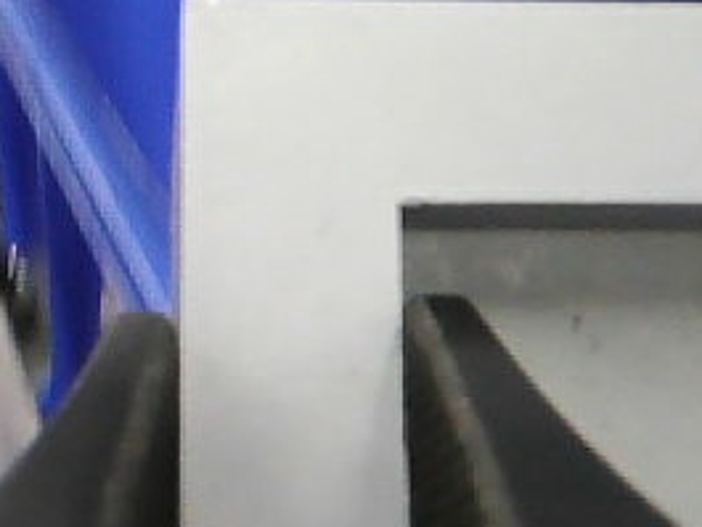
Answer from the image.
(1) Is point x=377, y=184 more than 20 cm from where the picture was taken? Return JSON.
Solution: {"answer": false}
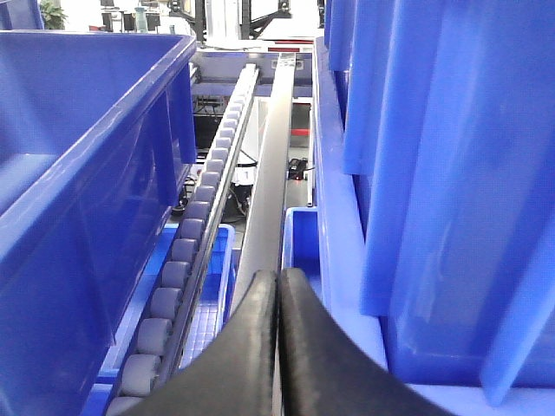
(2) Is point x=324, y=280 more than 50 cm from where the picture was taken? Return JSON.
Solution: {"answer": false}
